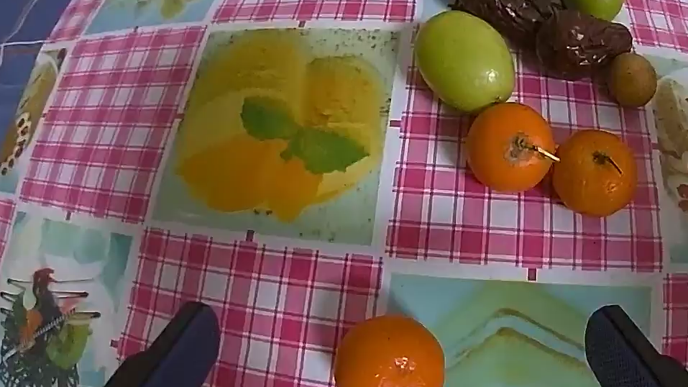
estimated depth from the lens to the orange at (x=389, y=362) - 5 inches.
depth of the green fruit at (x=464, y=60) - 7 inches.
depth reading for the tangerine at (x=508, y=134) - 6 inches.
